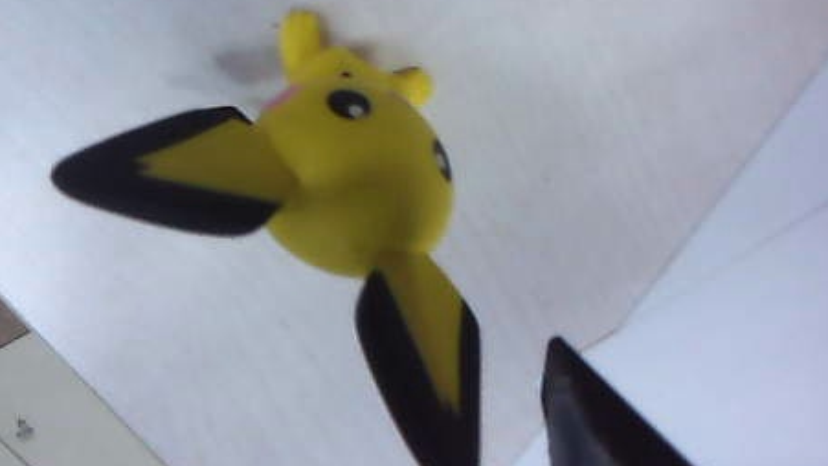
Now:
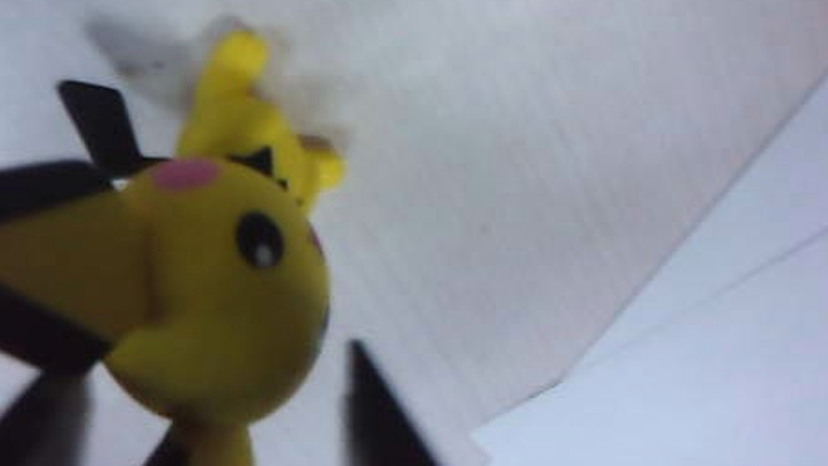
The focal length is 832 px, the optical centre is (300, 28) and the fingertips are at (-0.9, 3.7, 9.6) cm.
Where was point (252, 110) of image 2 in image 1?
[330, 59]
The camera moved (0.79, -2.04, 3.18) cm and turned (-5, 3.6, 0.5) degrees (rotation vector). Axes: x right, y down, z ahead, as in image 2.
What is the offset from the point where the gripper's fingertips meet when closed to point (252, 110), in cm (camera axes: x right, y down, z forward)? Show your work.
Same point in image 1: (330, 59)
Lens distortion: small
Corrected for the turn = (330, 59) rotated by (5, -3.6, -0.5) degrees = (278, -14)
Shift in y = -14 - 110 = -124 px
Pixels from centre = -14 - 28 = -42 px
Depth = (focal length * move down - pixels from centre * move ahead) / shift = (832 * (-2.04) - (-42) * 3.18) / (-124) = (-1697.28 - (-133.56)) / (-124) = -1563.72 / (-124) = 12.6 cm
Right of the camera = (x - centre x) * depth / focal length = (252 - 300) * 12.6 / 832 = -0.7 cm
Down from the camera = (y - centre y) * depth / focal length = (110 - 28) * 12.6 / 832 = 1.2 cm
From the fingertips = (right, down, depth) - fingertips = (-0.7, 1.2, 12.6) - (-0.9, 3.7, 9.6) = (0.2, -2.5, 3.0) cm
Is that point where the fingertips would close? no
